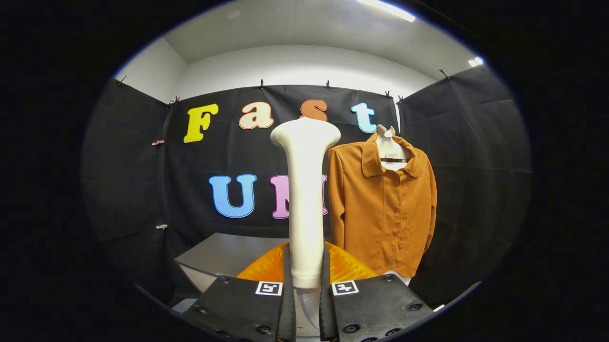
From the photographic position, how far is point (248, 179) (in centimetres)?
93.4

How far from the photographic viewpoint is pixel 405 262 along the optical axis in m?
0.418

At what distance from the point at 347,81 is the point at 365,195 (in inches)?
47.44

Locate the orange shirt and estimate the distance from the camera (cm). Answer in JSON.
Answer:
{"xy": [383, 204], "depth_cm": 45.6}

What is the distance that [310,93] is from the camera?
101.2 centimetres

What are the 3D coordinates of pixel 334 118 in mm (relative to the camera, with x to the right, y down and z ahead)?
(194, -485, 1033)

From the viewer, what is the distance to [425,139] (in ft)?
2.904

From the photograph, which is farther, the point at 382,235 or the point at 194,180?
the point at 194,180

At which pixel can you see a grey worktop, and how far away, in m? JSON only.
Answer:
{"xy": [223, 253], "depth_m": 0.422}

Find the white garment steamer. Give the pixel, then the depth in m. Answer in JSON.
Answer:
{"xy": [305, 190], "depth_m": 0.132}

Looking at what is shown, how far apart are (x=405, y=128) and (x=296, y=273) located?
1.462 meters

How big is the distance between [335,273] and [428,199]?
1.889ft

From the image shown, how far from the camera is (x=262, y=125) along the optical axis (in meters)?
0.952

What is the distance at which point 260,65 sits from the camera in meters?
0.959

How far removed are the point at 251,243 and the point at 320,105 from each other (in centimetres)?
106.7

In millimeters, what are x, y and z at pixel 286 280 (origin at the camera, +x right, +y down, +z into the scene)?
(-13, 72, 74)

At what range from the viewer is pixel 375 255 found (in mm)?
441

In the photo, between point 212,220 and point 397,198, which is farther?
point 212,220

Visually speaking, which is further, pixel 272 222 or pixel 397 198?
pixel 272 222

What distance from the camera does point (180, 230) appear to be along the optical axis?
83.2 centimetres
